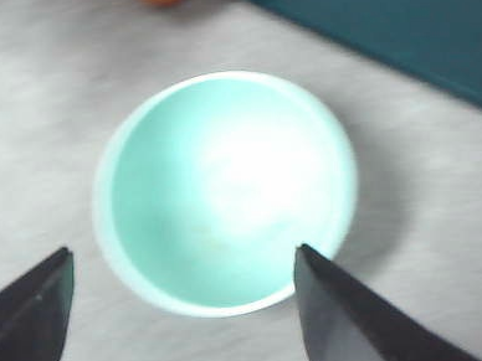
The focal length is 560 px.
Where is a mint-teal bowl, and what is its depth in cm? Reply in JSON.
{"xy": [230, 171], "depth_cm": 32.0}
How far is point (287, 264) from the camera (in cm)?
28.4
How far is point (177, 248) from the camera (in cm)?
29.9
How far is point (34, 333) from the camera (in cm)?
9.7
